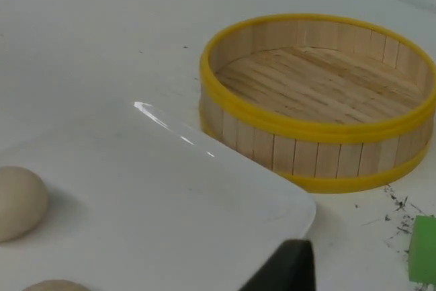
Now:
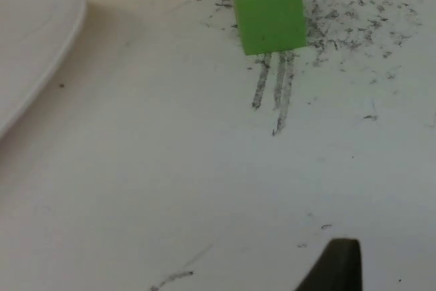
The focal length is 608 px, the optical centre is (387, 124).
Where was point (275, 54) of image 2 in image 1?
[431, 287]
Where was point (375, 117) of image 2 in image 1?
out of view
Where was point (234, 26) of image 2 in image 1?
[406, 251]
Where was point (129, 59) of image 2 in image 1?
[328, 258]
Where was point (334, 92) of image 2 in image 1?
out of view
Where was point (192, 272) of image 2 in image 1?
out of view
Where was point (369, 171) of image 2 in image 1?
out of view
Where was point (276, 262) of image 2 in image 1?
out of view
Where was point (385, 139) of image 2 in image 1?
out of view
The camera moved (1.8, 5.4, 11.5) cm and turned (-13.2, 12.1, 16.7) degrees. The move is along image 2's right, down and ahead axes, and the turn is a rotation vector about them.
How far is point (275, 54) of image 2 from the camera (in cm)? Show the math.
Match in image 1: (431, 287)
Lens distortion: small
Without the rotation = (431, 287) rotated by (13.2, -12.1, -16.7) degrees = (328, 144)
Shift in y = 144 − 54 = 90 px
Pixels from centre = 144 − 124 = 20 px
Depth = (focal length × move down − pixels from centre × move ahead) / shift = (608 × 5.4 − 20 × 11.5) / 90 = (3283.2 − 230) / 90 = 3053.2 / 90 = 33.9 cm
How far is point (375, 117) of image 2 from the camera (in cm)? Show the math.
Match in image 1: out of view, so can't triangulate
Depth ≈ 31.0 cm
